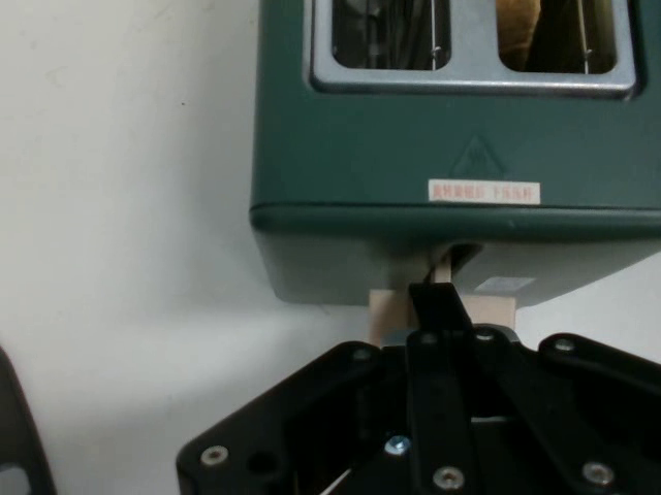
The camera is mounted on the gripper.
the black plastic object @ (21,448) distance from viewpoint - 28 centimeters.
